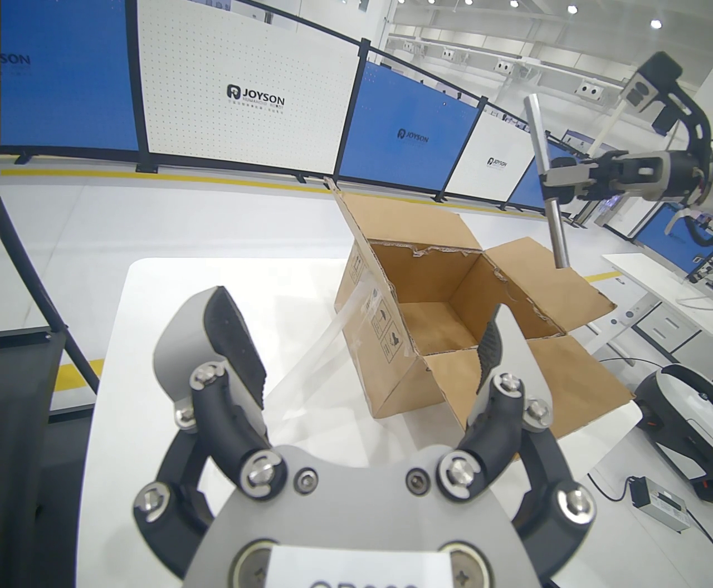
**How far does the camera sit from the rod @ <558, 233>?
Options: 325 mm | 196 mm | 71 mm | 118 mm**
325 mm

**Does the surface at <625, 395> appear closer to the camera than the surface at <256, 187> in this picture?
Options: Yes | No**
Yes

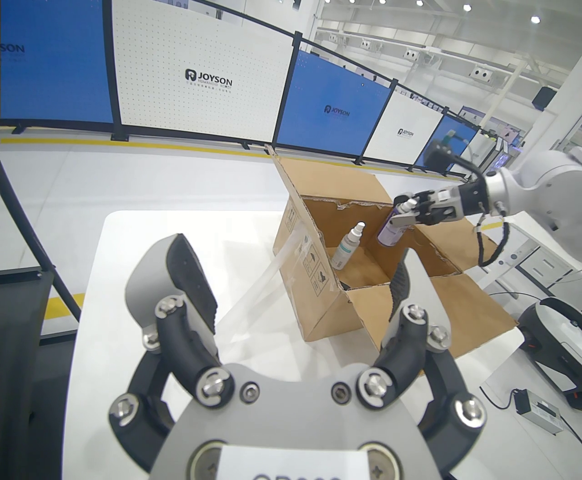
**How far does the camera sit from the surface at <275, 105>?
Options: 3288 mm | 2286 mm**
2286 mm

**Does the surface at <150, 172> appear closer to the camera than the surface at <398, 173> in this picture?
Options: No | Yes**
Yes

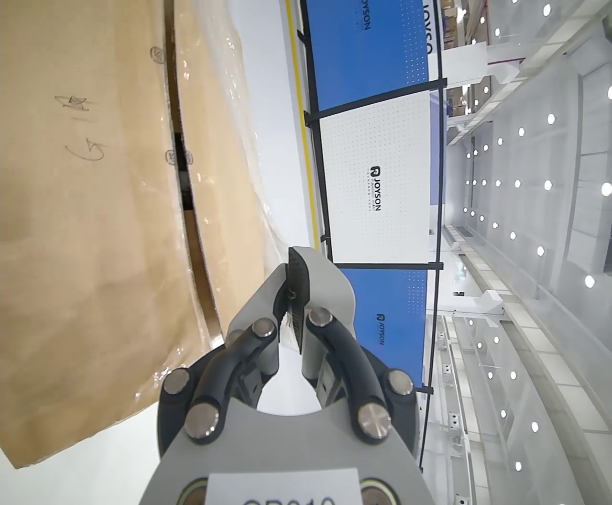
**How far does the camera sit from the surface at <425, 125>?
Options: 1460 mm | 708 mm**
1460 mm

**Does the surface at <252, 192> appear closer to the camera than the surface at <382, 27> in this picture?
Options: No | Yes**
Yes

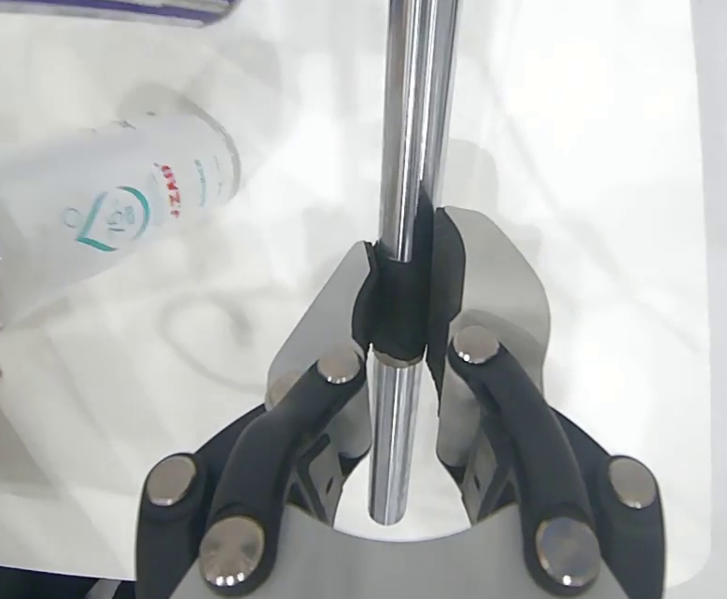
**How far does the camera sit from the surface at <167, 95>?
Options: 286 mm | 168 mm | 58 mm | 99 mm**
168 mm

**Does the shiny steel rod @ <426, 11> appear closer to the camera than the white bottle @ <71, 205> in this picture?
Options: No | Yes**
Yes

